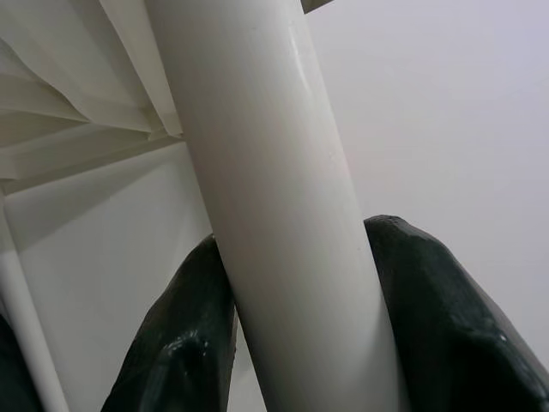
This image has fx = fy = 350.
direct distance the point at column 319, row 227–the point at column 264, row 384 (centimetres) ... 3.5
direct distance the point at column 309, row 330–the point at column 203, row 189 (centimetres) ... 3.4
direct distance the point at column 209, row 58–the point at column 257, row 51 (centimetres) ... 0.9
